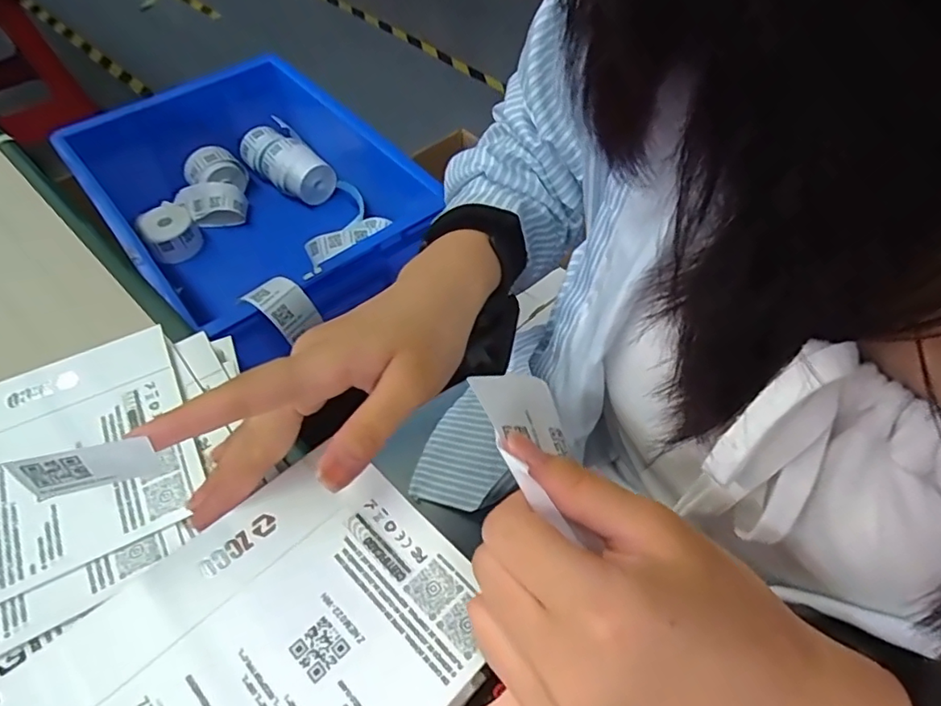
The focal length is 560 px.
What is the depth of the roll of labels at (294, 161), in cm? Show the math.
Endpoints: (251, 128), (325, 201)
Real size ≈ 15.0 cm
Apparent size = √((325 - 251)² + (201 - 128)²) = 104 px
Depth = focal length · real size / apparent size = 560 · 15.0 / 104 = 80.8 cm
